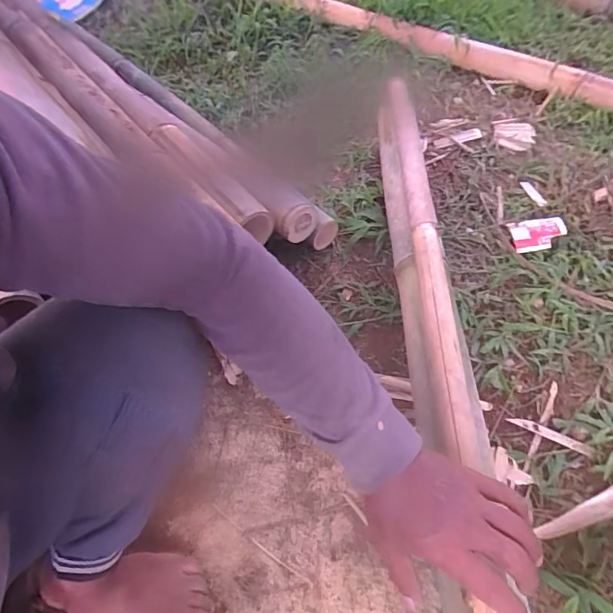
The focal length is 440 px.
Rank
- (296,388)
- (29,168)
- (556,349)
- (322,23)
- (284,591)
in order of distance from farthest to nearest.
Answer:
1. (322,23)
2. (556,349)
3. (284,591)
4. (296,388)
5. (29,168)

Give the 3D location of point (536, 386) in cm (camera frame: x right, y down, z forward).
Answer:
(35.4, 12.4, 68.1)

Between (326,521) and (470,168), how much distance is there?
2.501ft

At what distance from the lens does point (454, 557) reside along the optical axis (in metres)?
0.34

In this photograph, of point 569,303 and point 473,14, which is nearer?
point 569,303

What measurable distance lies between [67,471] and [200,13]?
4.712 feet

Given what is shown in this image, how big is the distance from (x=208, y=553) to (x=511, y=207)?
0.80m

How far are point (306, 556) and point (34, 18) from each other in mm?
1367

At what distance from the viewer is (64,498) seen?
370mm

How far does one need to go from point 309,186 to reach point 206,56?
65.8 centimetres

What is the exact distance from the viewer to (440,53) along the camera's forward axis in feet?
3.88

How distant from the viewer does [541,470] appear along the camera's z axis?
2.037 ft

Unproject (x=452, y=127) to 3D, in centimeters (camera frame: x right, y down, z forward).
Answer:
(34.0, -41.7, 103.0)

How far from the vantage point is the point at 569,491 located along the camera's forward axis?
0.60m

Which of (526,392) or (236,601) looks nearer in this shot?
(236,601)

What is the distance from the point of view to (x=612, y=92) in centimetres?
104.8

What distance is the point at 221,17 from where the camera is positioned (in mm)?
1364

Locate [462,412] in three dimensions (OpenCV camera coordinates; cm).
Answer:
(16.8, 11.4, 47.6)

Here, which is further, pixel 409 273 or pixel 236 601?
pixel 409 273

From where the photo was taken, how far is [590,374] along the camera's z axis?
68.3 cm

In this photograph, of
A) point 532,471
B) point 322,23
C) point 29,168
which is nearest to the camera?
point 29,168

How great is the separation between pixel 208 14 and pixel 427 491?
1.48 m

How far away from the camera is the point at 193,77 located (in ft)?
4.04
